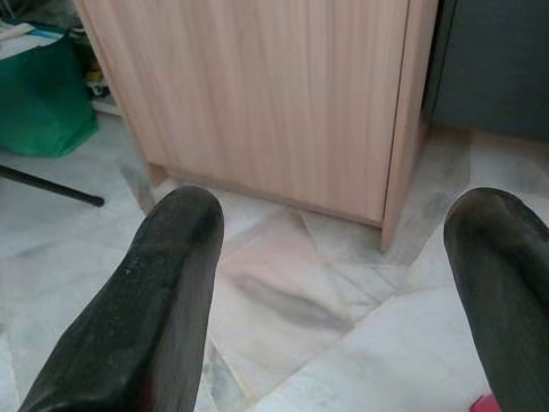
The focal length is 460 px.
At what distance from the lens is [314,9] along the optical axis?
1.990ft

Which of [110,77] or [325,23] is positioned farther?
[110,77]

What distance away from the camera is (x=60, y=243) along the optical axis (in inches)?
40.28

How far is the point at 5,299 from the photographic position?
94.1 centimetres

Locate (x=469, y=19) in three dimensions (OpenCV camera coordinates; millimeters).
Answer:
(303, -290, 689)

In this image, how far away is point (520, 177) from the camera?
3.375 ft

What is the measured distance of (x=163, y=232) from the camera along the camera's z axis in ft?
0.272

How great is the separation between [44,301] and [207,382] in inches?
15.11

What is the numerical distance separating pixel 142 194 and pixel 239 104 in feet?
1.381

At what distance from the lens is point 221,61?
29.33 inches

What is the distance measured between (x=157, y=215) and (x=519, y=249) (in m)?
0.066

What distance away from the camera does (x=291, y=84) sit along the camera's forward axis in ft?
2.361

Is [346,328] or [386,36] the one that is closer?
[386,36]

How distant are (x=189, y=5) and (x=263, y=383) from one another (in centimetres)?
61.3

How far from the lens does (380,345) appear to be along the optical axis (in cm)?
80.0

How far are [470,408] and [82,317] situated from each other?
2.593ft

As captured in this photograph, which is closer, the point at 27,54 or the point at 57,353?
the point at 57,353

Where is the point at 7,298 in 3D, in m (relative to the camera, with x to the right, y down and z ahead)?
(-0.528, 0.183, 0.943)

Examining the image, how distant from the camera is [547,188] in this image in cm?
100.0

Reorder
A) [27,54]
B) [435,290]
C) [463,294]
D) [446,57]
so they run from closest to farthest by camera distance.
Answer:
[463,294] → [446,57] → [435,290] → [27,54]

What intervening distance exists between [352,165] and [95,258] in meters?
0.575

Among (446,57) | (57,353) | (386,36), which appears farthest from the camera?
(446,57)

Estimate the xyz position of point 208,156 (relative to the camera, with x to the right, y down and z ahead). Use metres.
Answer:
(-0.132, -0.100, 0.945)
